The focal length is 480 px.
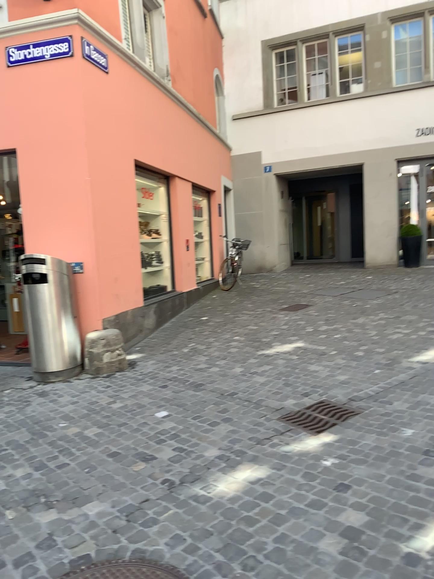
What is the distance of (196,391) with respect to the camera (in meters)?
4.18

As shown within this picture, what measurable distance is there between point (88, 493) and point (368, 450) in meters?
1.62

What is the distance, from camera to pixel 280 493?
2.45 meters

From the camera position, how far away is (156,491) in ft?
8.44

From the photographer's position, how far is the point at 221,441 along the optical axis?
314cm

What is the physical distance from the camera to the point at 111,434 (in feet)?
11.1

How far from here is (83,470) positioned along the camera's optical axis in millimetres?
2873

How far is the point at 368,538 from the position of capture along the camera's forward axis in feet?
6.70

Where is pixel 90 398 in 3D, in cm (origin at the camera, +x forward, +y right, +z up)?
(420, -111, -96)

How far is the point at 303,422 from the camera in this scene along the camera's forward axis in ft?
11.0

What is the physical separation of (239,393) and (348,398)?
882mm

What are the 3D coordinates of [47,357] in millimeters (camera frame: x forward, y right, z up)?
(4879, -1723, -703)

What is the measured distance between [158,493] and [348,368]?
2407mm

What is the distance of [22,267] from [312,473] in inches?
137

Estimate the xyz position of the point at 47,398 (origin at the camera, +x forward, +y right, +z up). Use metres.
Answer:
(4.30, -1.52, -0.98)

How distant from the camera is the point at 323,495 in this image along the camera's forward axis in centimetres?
240
